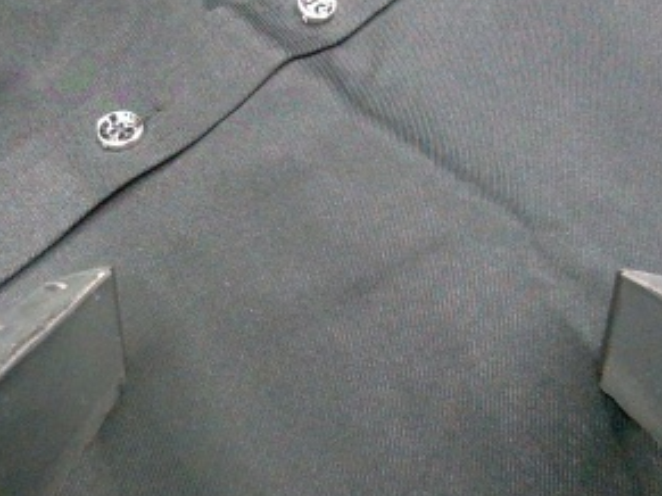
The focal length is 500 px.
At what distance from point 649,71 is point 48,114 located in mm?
154

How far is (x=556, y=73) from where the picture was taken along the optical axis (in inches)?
5.09

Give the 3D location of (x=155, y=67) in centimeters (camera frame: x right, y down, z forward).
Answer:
(-4.5, -4.7, 12.6)

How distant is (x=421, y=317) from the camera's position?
98mm

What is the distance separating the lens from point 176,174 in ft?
0.365

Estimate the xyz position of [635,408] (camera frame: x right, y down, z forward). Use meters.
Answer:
(0.048, 0.025, 0.079)

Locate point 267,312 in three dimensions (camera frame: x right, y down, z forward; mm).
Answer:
(-13, 13, 97)

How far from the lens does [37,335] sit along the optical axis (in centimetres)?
6.0

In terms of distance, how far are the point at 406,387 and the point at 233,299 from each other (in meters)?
0.037

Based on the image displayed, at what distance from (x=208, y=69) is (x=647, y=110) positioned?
11.1 centimetres

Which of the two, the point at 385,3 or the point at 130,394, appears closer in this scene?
the point at 130,394

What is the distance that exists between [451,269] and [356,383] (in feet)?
0.101

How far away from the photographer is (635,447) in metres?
0.088

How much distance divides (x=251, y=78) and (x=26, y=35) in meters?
0.066

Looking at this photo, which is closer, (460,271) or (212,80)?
(460,271)

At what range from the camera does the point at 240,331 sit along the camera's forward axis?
0.095 meters

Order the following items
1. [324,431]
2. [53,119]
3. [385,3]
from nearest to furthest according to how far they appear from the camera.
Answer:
[324,431]
[53,119]
[385,3]

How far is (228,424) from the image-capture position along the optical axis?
0.288ft

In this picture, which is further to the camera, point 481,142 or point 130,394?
point 481,142

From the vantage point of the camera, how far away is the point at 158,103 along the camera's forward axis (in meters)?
0.120

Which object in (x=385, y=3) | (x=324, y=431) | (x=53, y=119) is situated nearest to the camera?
(x=324, y=431)

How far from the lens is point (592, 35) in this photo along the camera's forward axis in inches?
5.38

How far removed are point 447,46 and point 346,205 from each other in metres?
0.057
